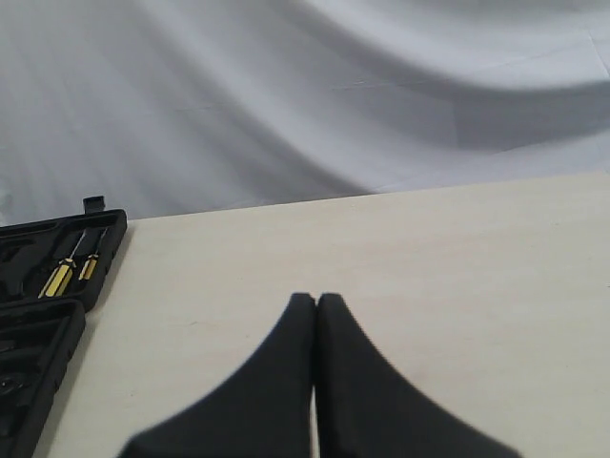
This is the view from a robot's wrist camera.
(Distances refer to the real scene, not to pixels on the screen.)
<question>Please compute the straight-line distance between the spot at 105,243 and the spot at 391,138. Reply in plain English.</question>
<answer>Around 51.0cm.</answer>
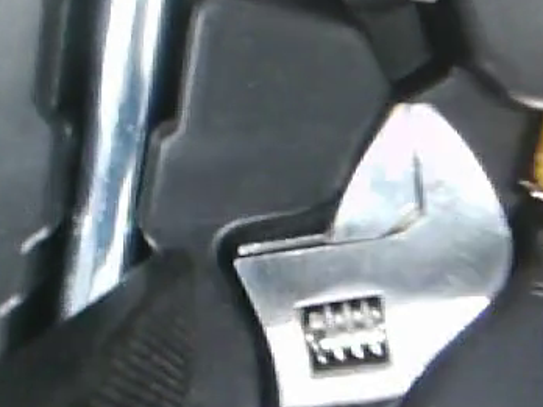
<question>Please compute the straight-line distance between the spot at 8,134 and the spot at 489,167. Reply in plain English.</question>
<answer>Around 8.1cm.</answer>
